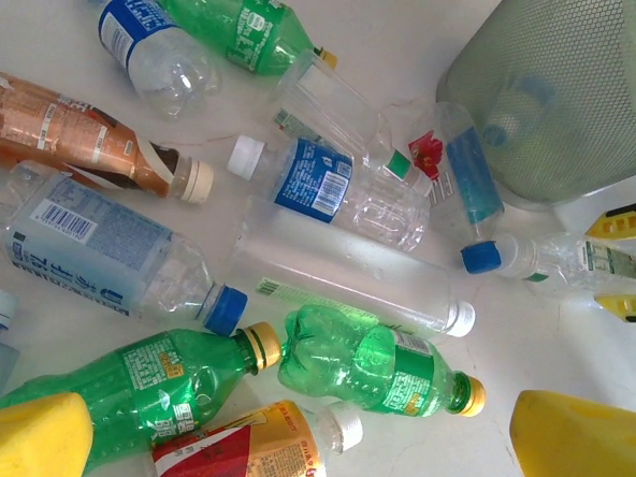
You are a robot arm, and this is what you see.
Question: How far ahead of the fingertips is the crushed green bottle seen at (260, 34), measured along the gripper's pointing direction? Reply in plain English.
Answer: In the gripper's forward direction, the gap from the tips to the crushed green bottle seen at (260, 34) measures 32.6 cm.

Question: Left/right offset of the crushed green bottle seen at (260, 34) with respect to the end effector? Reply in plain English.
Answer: The arm's lateral step to align the jaws with the crushed green bottle seen at (260, 34) is 3.1 cm to the left.

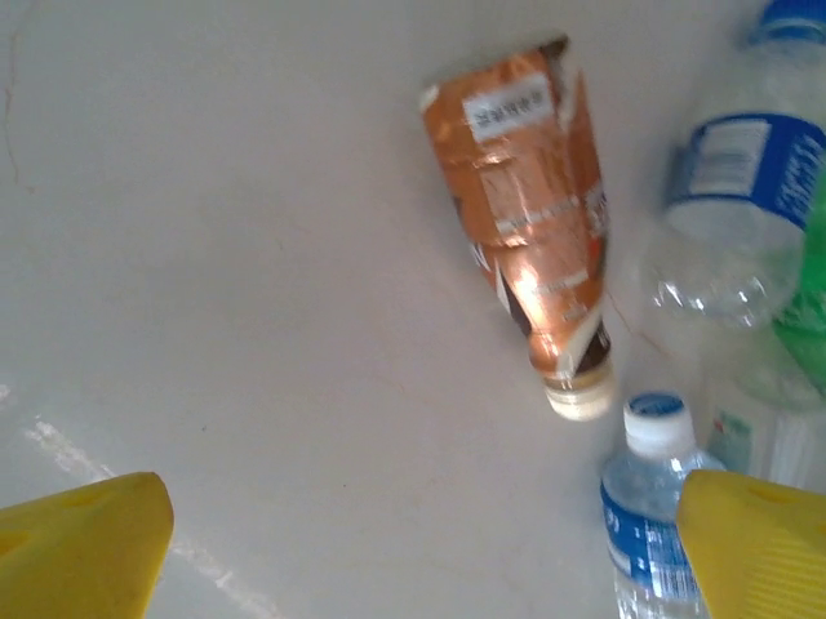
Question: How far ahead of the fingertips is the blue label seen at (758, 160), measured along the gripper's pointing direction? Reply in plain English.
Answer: In the gripper's forward direction, the gap from the tips to the blue label seen at (758, 160) measures 14.8 cm.

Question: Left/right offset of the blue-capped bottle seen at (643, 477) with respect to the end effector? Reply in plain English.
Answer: The arm's lateral step to align the jaws with the blue-capped bottle seen at (643, 477) is 10.9 cm to the right.

